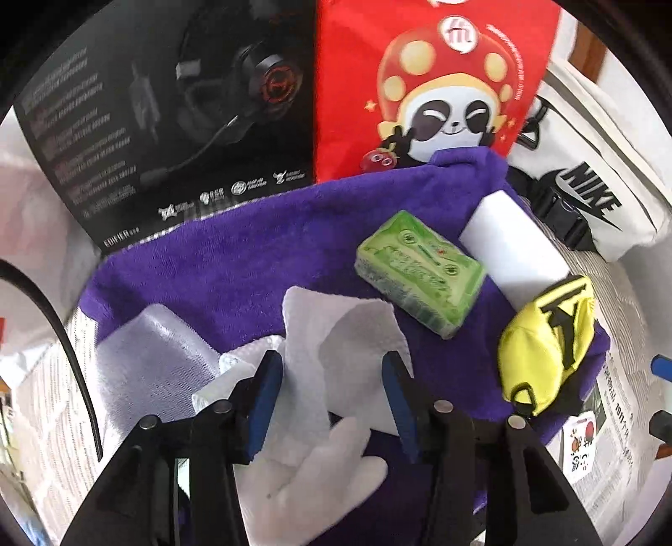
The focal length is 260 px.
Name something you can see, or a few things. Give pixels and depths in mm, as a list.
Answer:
- green tissue pack (420,269): 140 mm
- white sponge block (513,252): 147 mm
- yellow pouch (546,345): 96 mm
- white glove (332,349): 108 mm
- purple towel (261,261): 168 mm
- black headset box (168,118): 111 mm

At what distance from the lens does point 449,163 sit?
0.19 meters

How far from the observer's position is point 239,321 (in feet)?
0.49

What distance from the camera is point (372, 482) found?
0.319 ft

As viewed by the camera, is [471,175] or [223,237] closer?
[223,237]

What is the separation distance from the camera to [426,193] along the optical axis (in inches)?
7.47

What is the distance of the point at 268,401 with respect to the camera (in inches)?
3.53

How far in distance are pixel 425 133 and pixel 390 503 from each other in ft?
0.86

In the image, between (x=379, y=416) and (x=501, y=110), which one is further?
(x=501, y=110)

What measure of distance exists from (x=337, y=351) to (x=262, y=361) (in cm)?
3.2

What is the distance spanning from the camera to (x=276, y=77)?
0.386ft

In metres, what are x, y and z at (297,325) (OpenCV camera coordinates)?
(-0.015, 0.015, 0.110)

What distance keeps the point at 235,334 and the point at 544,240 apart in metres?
0.22

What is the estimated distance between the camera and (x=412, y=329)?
0.15 m

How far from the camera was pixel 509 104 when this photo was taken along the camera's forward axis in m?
0.15

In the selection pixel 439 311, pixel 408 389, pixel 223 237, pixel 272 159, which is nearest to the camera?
pixel 408 389

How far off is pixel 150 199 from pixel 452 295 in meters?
0.22

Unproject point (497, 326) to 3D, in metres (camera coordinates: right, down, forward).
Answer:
(0.119, 0.025, 0.158)
